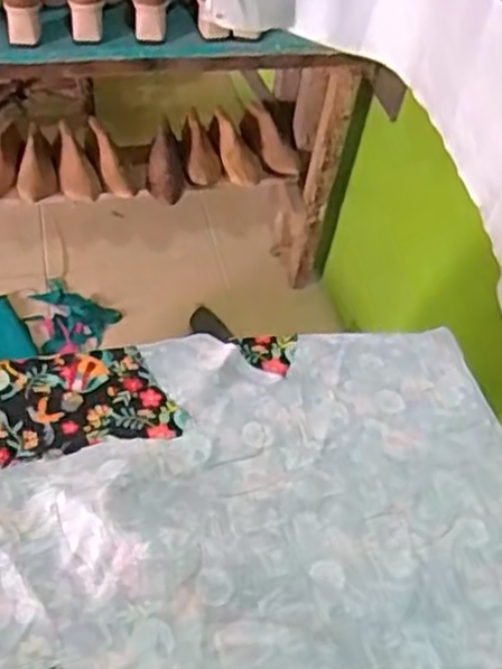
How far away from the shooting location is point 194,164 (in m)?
1.590

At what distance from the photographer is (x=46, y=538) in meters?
0.584

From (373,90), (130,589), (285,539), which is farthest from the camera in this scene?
(373,90)

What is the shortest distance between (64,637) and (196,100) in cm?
199.6

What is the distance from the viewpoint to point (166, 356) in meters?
0.717

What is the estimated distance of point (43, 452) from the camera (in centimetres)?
63.2

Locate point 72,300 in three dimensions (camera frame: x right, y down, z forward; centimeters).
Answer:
(-38.5, -7.2, 167.7)

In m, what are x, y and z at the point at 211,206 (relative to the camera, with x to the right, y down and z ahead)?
(-0.092, -0.286, 1.778)

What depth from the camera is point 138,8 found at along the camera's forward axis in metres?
1.209

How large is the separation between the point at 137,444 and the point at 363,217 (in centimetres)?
106.8

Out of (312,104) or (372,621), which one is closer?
(372,621)

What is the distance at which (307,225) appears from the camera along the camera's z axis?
5.517 ft

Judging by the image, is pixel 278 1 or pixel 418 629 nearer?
pixel 418 629

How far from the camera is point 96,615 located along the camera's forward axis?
0.557 meters

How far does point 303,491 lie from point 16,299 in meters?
1.161

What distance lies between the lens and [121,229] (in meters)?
1.793

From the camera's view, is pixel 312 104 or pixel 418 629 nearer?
pixel 418 629

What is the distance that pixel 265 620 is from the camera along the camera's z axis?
0.564m

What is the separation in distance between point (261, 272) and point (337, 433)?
44.74 inches

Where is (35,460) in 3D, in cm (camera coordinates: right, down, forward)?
(-17.4, 10.1, 62.5)

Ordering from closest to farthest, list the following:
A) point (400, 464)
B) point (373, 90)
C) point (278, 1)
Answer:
point (400, 464), point (278, 1), point (373, 90)

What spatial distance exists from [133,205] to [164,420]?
1162 millimetres

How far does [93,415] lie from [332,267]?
112.4cm
